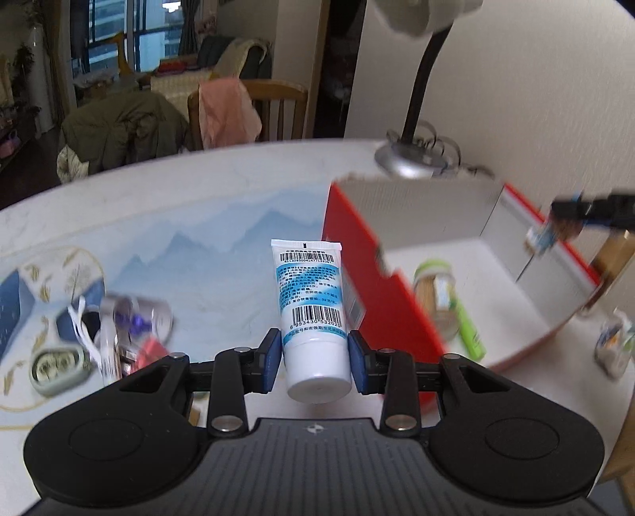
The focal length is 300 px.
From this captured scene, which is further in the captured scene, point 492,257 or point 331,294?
point 492,257

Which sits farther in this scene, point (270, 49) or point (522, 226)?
point (270, 49)

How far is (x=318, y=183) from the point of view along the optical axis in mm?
485

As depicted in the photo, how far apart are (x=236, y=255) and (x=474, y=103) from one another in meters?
0.682

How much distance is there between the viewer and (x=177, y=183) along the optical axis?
0.449 metres

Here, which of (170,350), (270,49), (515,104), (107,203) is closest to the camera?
(170,350)

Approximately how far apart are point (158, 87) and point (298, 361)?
2.554m

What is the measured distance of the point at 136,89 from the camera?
2.312m

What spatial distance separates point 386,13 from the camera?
32.4 centimetres

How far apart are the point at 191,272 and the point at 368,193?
0.214 m

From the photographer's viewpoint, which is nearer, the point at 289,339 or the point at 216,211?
the point at 289,339

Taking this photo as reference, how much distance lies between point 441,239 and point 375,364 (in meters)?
0.346

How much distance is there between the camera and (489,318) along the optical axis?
1.042ft

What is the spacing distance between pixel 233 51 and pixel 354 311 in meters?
2.201

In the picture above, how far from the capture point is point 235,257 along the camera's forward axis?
13.65 inches

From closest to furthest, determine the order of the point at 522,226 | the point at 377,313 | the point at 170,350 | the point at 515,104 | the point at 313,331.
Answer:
the point at 313,331, the point at 377,313, the point at 170,350, the point at 522,226, the point at 515,104

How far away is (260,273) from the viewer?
333mm

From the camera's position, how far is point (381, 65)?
2.757 feet

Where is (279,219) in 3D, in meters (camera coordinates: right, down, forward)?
(-0.047, -0.062, 0.404)

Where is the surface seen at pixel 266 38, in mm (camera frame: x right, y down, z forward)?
(-337, -1594, 1632)

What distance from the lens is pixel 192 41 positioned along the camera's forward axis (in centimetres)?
322.1

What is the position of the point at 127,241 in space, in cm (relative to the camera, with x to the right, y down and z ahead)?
(-25.1, -3.0, 34.2)

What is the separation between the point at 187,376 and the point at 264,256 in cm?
27.1
